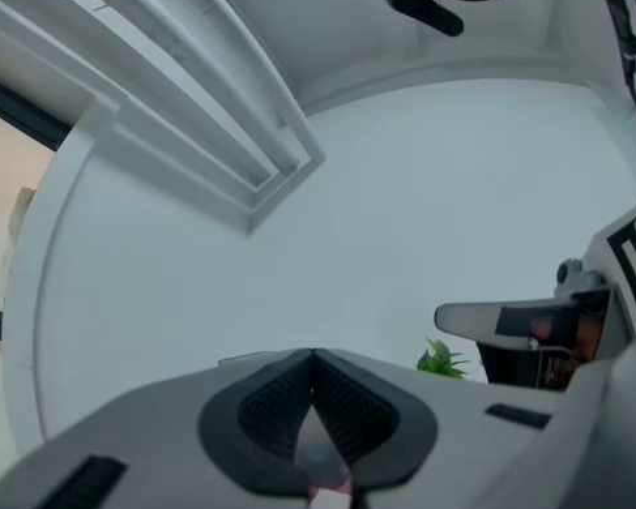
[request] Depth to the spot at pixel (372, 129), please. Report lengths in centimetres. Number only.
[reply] 86.1
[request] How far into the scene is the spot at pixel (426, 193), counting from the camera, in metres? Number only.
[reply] 0.712
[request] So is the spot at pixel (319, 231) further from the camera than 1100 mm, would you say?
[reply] no
